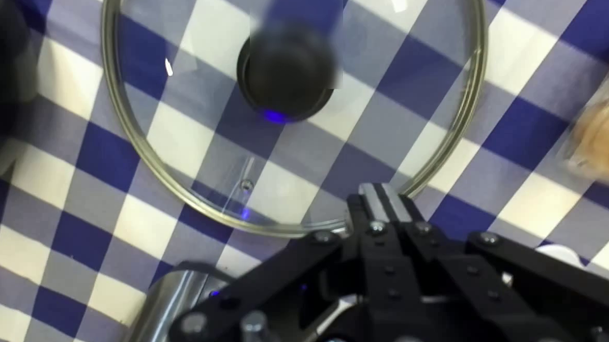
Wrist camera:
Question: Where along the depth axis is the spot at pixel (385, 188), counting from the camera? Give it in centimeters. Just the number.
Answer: 16.5

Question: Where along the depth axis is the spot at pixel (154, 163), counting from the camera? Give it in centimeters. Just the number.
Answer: 28.9

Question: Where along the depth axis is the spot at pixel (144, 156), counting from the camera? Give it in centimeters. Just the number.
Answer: 28.6

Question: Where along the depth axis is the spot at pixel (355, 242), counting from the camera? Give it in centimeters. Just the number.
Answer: 12.9

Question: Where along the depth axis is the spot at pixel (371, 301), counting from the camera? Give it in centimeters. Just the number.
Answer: 8.8

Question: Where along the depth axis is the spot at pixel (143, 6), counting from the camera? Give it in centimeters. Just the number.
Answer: 25.3

